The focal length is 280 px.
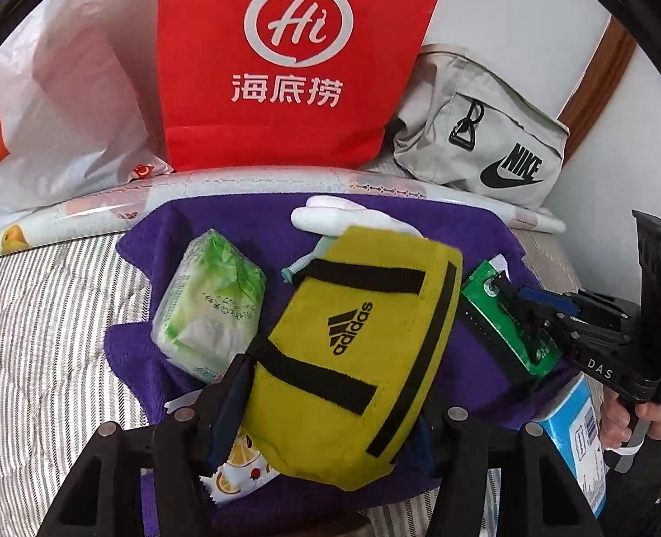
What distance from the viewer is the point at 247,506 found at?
9.5 cm

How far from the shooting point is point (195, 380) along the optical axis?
12.3cm

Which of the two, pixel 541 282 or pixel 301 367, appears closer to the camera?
pixel 301 367

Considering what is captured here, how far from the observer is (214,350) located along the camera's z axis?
0.12 meters

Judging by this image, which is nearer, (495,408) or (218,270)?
(218,270)

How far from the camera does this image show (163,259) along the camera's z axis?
0.480ft

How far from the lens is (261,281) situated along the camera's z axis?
0.17m

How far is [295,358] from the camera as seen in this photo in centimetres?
9.8

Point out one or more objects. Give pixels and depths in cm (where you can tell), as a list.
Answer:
- fruit-print sachet (239, 468): 10.4 cm
- yellow pouch (356, 364): 8.7 cm
- white bag (54, 110)
- striped mattress (31, 336)
- tissue pack (212, 305): 12.8 cm
- paper roll (257, 185): 20.2 cm

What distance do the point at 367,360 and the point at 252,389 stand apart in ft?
0.16

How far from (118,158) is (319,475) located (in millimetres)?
271

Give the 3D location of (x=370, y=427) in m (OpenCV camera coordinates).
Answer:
(0.012, 0.047, 0.073)

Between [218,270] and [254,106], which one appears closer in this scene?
[218,270]

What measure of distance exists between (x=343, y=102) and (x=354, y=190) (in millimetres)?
90

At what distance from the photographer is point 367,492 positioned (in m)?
0.11

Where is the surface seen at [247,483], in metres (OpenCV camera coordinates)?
(-0.041, 0.107, 0.104)

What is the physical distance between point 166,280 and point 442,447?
0.16m

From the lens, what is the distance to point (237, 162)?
0.25 metres
